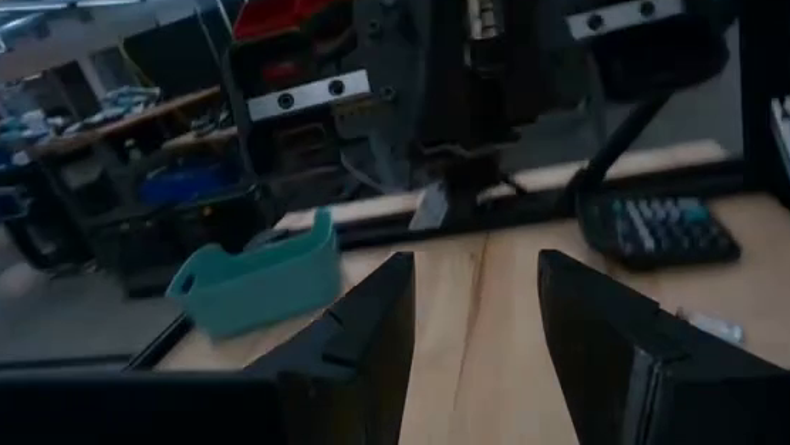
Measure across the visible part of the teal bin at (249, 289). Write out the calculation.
Actual size ≈ 19.1 cm
Edge pixels: (179, 303), (339, 253)
Size in pixels = √((339 - 179)² + (303 - 253)²) = 168 px
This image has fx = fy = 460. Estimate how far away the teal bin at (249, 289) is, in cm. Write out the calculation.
Distance from the camera = focal length × actual size / size in pixels = 460 × 19.1 / 168 = 52.3 cm
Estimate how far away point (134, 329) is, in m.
2.410
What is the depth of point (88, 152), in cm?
318.5
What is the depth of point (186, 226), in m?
2.531
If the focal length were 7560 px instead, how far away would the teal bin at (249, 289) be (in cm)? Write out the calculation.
Distance from the camera = focal length × actual size / size in pixels = 7560 × 19.1 / 168 = 859.5 cm
